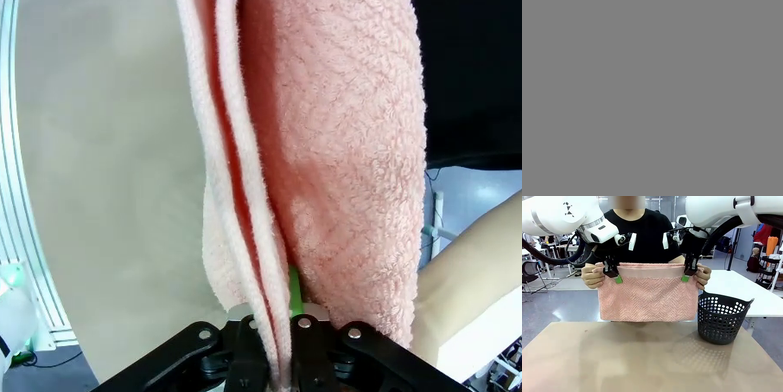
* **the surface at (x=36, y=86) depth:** 399 millimetres
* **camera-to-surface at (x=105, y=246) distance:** 480 millimetres
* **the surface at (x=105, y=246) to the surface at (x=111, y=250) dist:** 14 millimetres
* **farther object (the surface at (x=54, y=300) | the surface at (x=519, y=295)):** the surface at (x=519, y=295)
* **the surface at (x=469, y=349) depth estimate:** 887 millimetres
